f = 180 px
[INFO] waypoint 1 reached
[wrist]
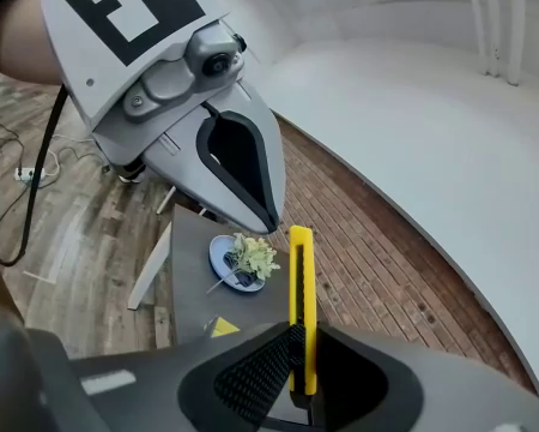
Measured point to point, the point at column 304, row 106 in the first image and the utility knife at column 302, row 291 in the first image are 213.0 cm apart.
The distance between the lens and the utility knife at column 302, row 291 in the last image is 10.9 cm.
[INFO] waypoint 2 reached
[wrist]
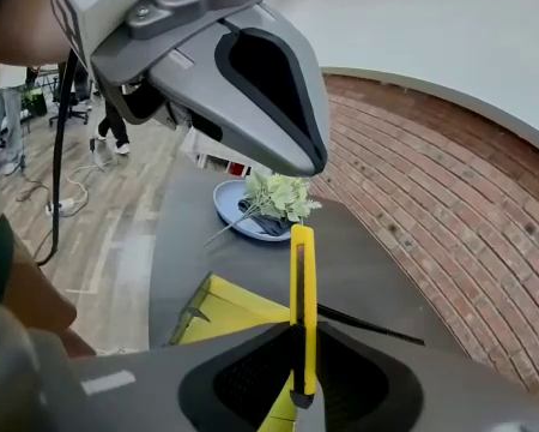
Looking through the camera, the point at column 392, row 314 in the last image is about 37.9 cm away.
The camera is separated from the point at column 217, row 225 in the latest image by 43.7 cm.
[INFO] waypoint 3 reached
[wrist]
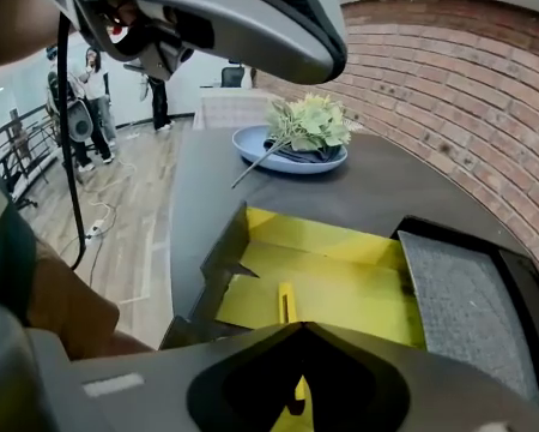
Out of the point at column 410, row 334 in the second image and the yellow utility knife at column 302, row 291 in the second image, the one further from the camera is the point at column 410, row 334 in the second image.
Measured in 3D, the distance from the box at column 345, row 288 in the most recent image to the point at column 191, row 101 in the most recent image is 496.3 cm.
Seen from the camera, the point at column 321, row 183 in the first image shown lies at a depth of 139.0 cm.
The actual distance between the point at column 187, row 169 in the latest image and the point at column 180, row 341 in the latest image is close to 32.4 cm.
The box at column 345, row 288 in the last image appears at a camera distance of 16.8 cm.
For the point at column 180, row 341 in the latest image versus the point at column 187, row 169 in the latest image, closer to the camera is the point at column 180, row 341 in the latest image.
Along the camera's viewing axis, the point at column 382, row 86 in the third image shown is 69.0 cm out.
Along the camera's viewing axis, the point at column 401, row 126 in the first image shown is 94.4 cm out.
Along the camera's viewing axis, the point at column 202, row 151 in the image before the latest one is 143.8 cm out.
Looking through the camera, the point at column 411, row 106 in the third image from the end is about 94.4 cm away.
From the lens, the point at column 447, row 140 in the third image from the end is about 71.0 cm away.
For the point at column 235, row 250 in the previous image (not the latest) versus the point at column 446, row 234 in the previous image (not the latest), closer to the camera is the point at column 235, row 250 in the previous image (not the latest).
